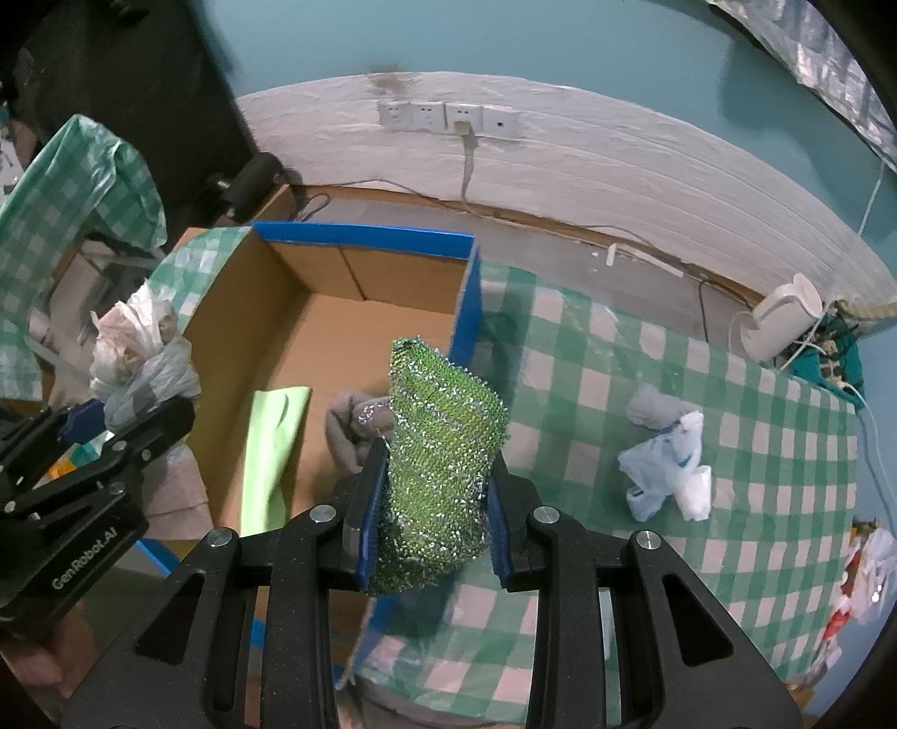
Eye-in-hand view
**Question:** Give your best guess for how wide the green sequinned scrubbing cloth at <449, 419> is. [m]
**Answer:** I'd put it at 0.029 m.

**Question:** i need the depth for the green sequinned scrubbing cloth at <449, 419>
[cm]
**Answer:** Roughly 9.5 cm from the viewpoint.

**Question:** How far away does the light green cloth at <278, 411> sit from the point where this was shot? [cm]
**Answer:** Close to 31.0 cm.

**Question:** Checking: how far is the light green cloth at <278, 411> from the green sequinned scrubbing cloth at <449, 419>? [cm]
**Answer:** Close to 26.6 cm.

